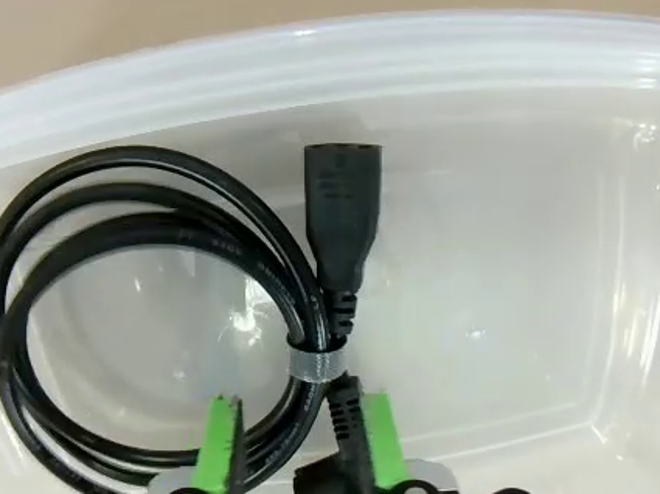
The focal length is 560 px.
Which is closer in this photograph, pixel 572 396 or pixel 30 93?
pixel 30 93

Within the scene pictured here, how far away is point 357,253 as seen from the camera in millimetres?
169

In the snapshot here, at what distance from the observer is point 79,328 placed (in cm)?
20.1

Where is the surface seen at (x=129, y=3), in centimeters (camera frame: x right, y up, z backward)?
(-6.7, 8.4, -17.3)

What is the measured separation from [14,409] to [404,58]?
0.551ft

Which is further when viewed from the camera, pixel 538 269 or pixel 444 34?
pixel 538 269

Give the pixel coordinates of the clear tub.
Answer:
(429, 36)

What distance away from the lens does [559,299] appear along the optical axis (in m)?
0.215

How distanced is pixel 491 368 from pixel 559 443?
59 millimetres

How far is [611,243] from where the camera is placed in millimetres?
208

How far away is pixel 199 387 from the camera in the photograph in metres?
0.213

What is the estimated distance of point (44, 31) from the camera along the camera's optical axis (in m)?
0.172

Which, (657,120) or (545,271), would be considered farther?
(545,271)

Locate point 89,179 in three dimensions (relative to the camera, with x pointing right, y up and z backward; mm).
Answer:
(-78, 23, -172)

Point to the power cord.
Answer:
(308,320)

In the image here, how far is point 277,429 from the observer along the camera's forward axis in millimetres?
187

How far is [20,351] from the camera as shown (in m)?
0.170

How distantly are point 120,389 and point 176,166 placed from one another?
101mm

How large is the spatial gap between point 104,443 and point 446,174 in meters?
0.159
